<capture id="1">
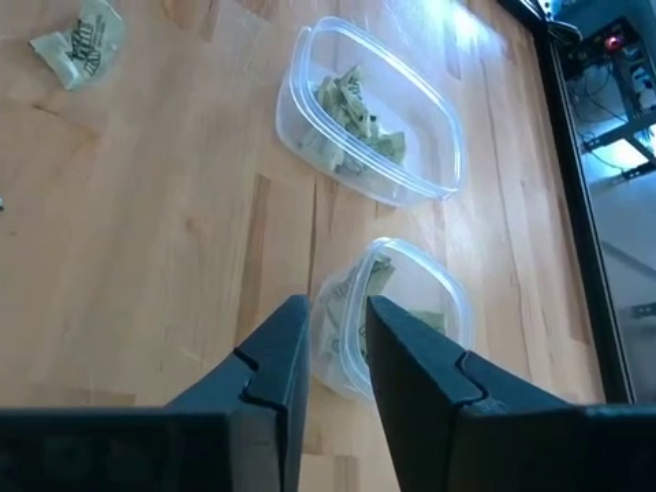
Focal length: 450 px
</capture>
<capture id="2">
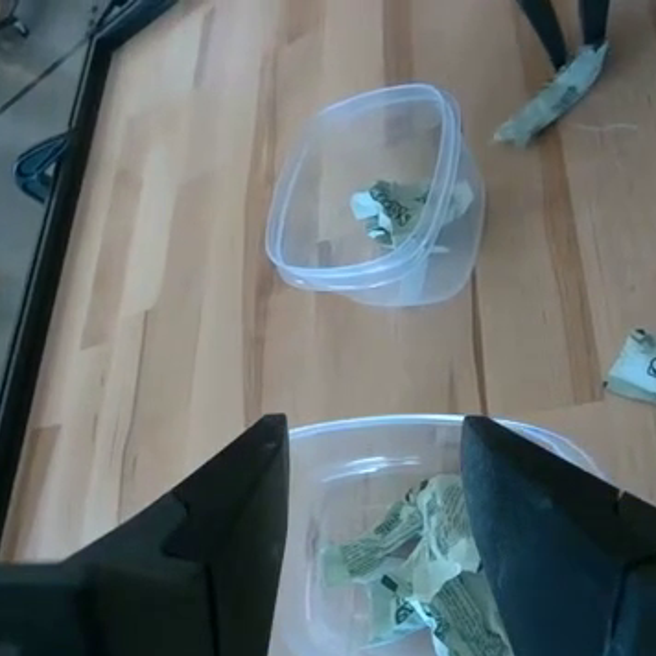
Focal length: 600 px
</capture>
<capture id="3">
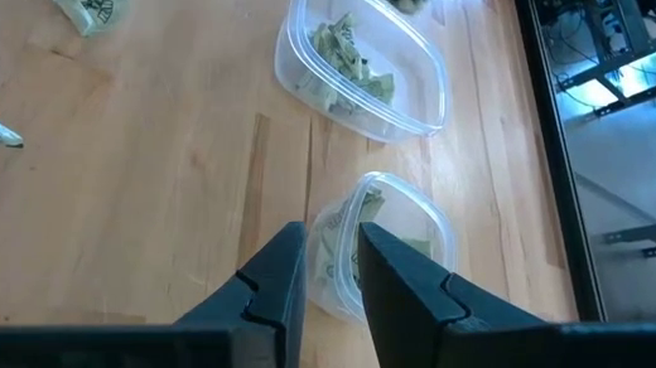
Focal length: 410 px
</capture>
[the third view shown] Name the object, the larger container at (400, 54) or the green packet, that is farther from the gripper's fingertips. The larger container
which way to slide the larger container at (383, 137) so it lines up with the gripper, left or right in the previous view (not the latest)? Left
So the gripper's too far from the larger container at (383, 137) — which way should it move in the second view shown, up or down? Up
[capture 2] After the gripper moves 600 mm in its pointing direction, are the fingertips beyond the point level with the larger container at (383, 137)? Yes
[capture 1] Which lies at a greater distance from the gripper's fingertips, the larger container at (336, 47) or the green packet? The larger container
